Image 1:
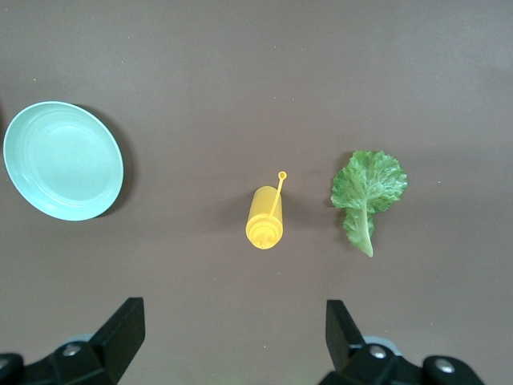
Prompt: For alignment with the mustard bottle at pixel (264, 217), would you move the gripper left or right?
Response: right

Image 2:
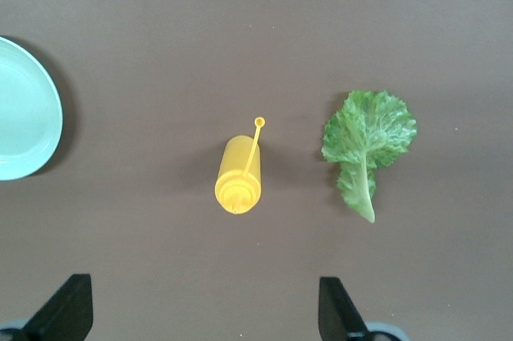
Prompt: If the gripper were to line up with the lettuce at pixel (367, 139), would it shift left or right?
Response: right

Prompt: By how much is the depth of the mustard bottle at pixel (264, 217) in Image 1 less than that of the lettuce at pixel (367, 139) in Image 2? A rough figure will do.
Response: 105 mm

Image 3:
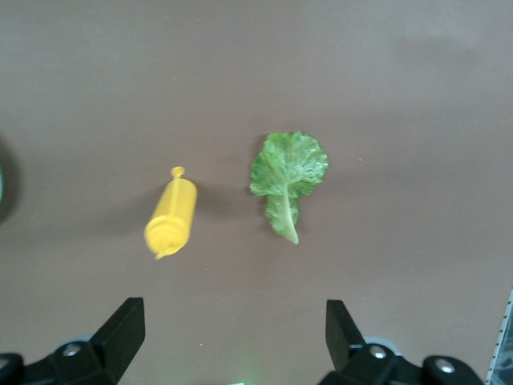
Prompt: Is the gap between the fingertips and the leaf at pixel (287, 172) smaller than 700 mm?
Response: yes

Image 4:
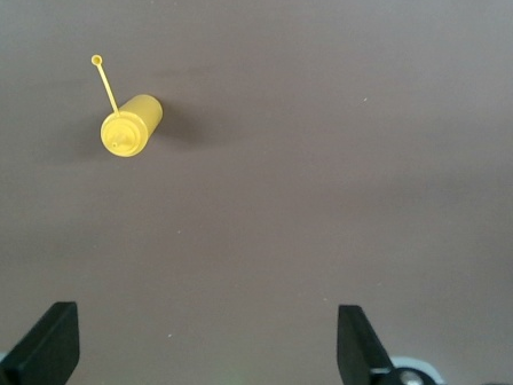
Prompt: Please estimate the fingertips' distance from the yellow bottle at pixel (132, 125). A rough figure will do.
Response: 304 mm

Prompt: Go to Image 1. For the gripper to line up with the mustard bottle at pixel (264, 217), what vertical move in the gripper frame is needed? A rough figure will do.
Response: up: 3 mm

